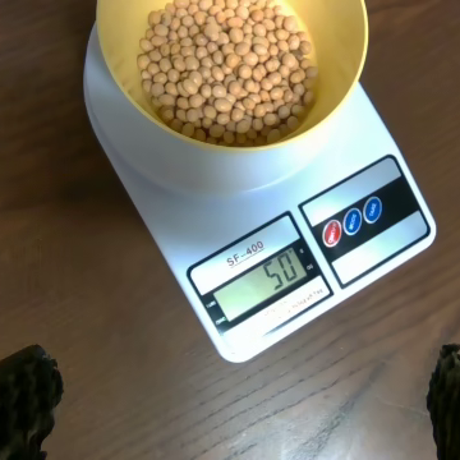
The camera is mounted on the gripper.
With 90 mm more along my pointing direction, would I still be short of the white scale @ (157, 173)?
Yes
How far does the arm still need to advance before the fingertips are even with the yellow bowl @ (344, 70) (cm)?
About 13.9 cm
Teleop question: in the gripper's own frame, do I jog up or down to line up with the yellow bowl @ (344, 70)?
Up
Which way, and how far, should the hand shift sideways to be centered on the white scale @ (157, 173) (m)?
Left: 0.046 m
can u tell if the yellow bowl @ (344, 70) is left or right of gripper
Right
